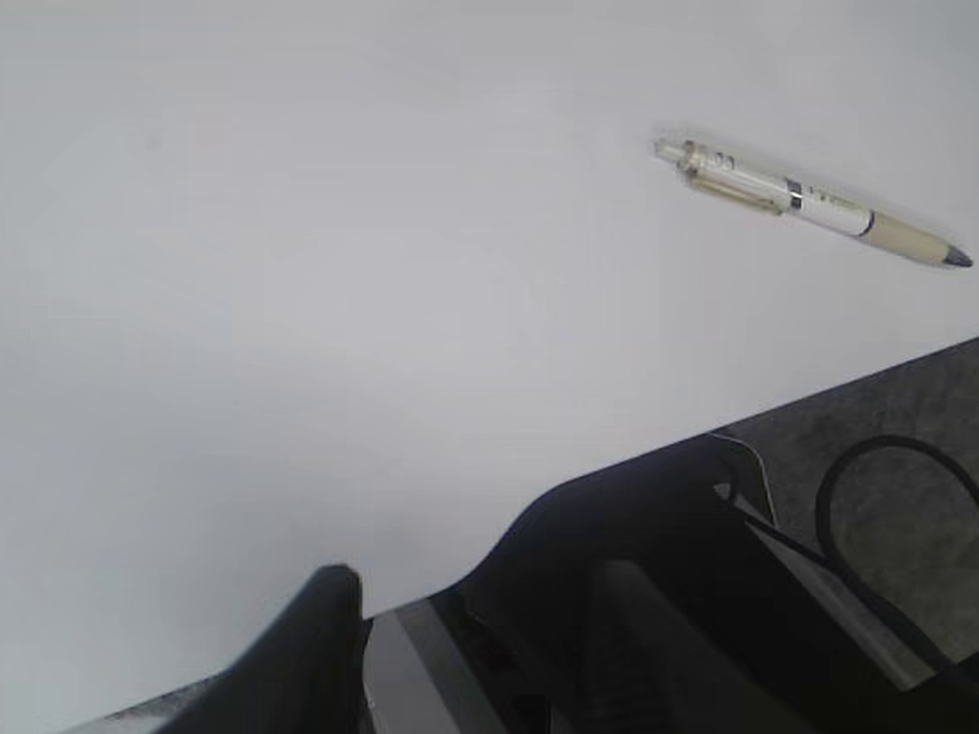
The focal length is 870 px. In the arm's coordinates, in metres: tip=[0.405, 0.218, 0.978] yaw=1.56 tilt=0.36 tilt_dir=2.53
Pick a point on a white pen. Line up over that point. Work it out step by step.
White pen: at (807, 203)
Going straight down, the gripper lands at: (353, 443)
Offset right in the picture ≈ 0.182 m
Offset up in the picture ≈ 0.094 m
Picture right, in the arm's axes = (cos(yaw), sin(yaw)) = (cos(1.56), sin(1.56)) = (0.011, 1.000)
Picture up, in the arm's axes = (-sin(yaw), cos(yaw)) = (-1.000, 0.011)
Move = offset right · picture right + offset up · picture up = 0.182 · (0.011, 1.000) + 0.094 · (-1.000, 0.011) = (-0.092, 0.183) m
New position = tip + move = (0.405, 0.218) + (-0.092, 0.183) = (0.313, 0.401) m
Length of the move = √((-0.092)² + 0.183²) = 0.205 m
Already lined up (within 0.02 m)? 0.205 ≥ 0.02, so no
